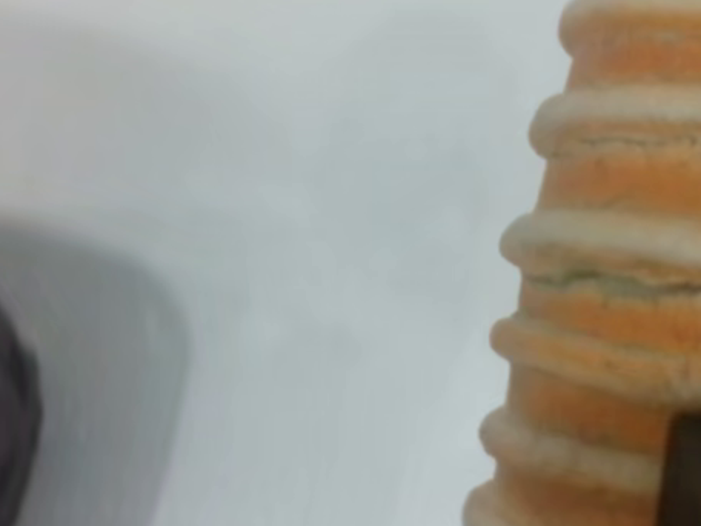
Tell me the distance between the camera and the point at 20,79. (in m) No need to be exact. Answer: The depth is 0.30 m.
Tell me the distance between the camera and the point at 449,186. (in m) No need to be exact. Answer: The depth is 0.27 m.
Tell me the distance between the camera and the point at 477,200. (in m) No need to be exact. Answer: The depth is 0.27 m.
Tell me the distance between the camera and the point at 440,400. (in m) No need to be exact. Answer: The depth is 0.26 m.
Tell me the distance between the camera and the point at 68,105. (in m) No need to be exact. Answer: The depth is 0.30 m.
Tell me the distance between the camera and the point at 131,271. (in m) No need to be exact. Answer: The depth is 0.28 m.
